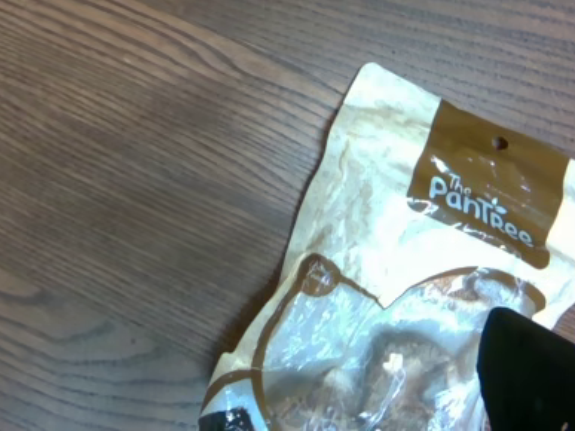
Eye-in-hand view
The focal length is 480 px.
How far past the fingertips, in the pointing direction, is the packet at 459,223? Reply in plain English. Measured along the approach axis, the fingertips are short of the packet at 459,223 by 12 cm.
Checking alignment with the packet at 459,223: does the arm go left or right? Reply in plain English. To line up with the packet at 459,223, the gripper must shift right.
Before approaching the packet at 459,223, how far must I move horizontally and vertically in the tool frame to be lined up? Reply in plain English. The sideways and vertical offset from the gripper's axis to the packet at 459,223 is 11 cm to the right and 5 cm down.
